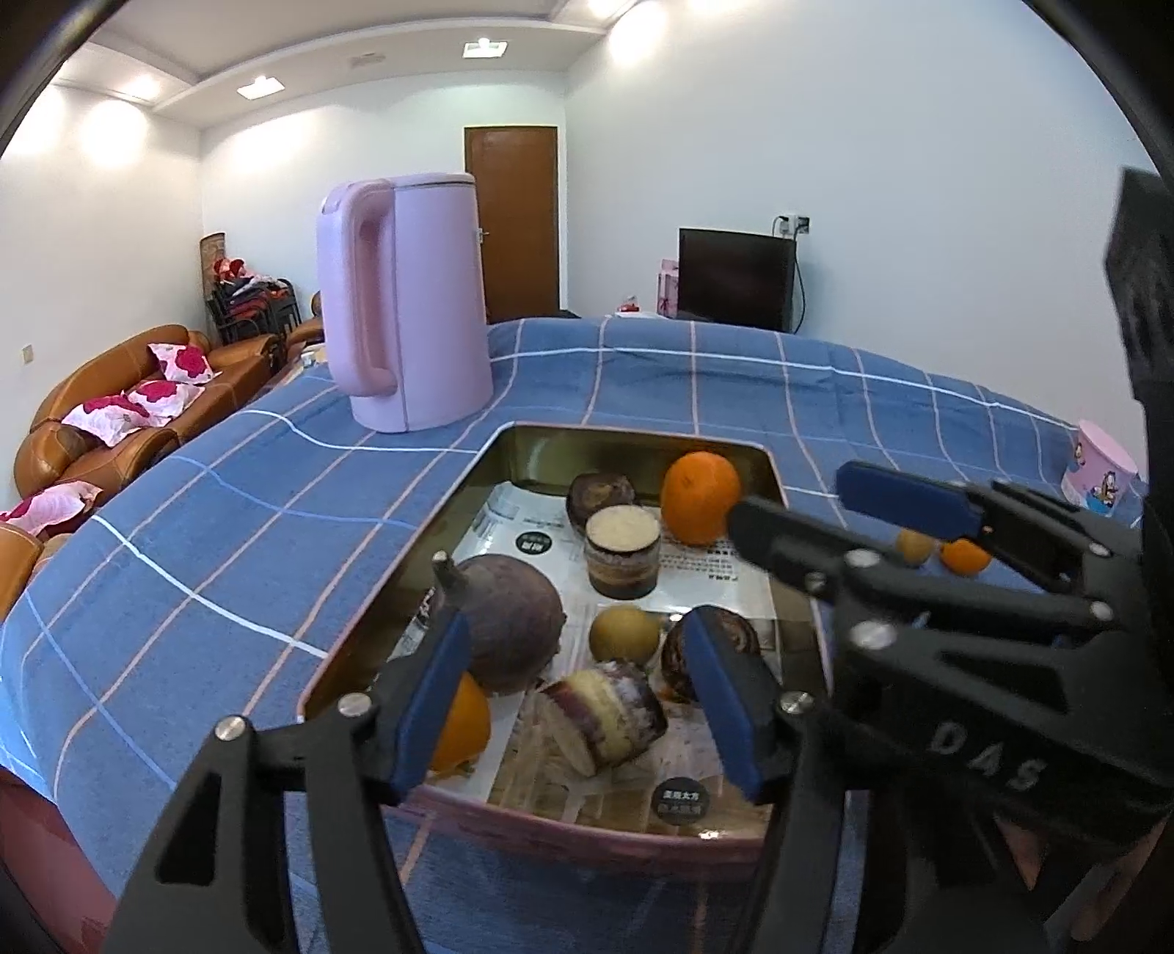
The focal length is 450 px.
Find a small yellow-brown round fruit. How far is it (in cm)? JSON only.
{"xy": [625, 634], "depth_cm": 15.3}
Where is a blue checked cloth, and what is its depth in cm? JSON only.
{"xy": [197, 601], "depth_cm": 17.6}
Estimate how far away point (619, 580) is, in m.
0.189
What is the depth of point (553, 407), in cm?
38.4
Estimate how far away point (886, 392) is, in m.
0.355
